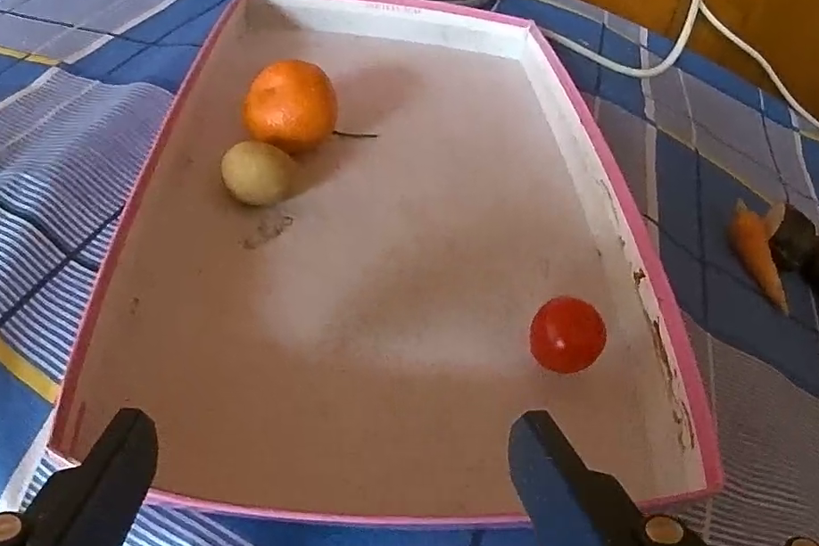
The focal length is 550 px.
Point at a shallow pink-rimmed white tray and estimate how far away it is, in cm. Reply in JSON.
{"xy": [593, 143], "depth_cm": 23.1}
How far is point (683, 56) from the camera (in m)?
0.404
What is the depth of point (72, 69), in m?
0.292
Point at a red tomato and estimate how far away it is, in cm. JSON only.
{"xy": [566, 334], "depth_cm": 16.3}
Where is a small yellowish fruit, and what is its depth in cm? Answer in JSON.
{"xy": [258, 171], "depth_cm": 20.3}
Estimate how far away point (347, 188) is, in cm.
22.8
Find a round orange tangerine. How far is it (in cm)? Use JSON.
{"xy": [289, 106], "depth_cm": 21.7}
